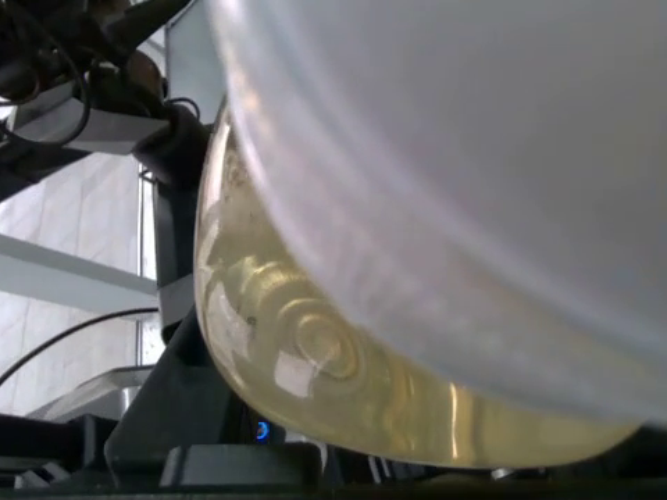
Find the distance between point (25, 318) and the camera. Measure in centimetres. Point (25, 318) sits about 219 centimetres away.
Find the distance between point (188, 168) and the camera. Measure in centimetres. Point (188, 168) sits about 51 centimetres away.
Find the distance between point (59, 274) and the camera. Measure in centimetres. Point (59, 274) sits about 148 centimetres away.
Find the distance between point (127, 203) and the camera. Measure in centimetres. Point (127, 203) sits about 213 centimetres away.
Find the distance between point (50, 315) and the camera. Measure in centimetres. Point (50, 315) sits about 210 centimetres away.
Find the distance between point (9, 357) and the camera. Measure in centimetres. Point (9, 357) sits about 212 centimetres away.
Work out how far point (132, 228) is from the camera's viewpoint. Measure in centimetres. Around 203 centimetres.
